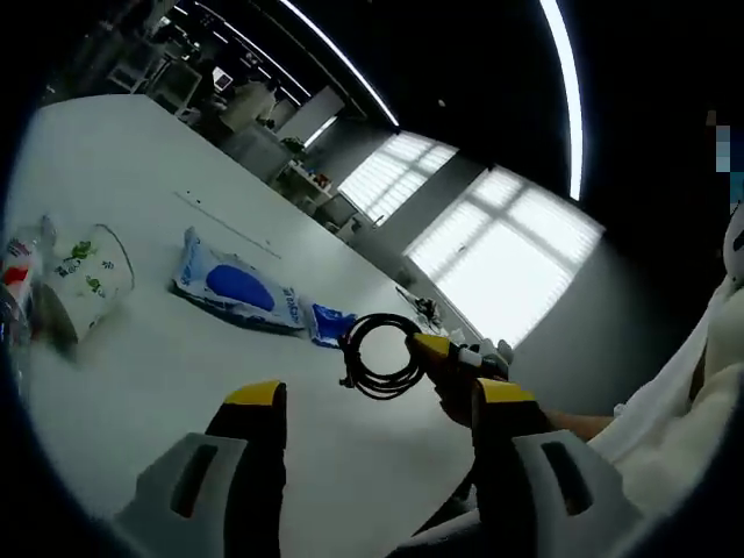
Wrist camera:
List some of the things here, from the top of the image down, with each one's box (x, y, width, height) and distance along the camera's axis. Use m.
- blue white wipes package: [173, 227, 132, 104]; 0.275 m
- small blue packet: [302, 301, 55, 48]; 0.425 m

